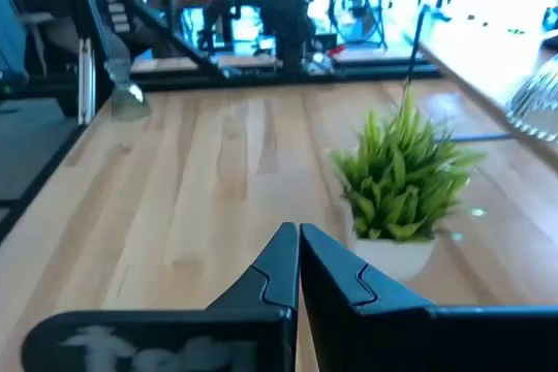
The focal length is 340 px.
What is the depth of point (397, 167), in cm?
23.9
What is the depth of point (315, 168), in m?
0.462
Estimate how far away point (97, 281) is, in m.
0.330
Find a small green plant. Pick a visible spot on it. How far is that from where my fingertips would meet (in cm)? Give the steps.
Where the fingertips would meet: pixel (305, 241), depth ≈ 10.9 cm
Small green plant: pixel (404, 186), depth ≈ 24.7 cm
Forward = object depth − fingertip depth = 24.7 − 10.9 = 13.8 cm
Right of the fingertips ≈ 8.6 cm
Down from the fingertips ≈ -1.7 cm
Total distance = √(forward² + right² + down²) = √(13.8² + 8.6² + (-1.7)²) = 16.3 cm
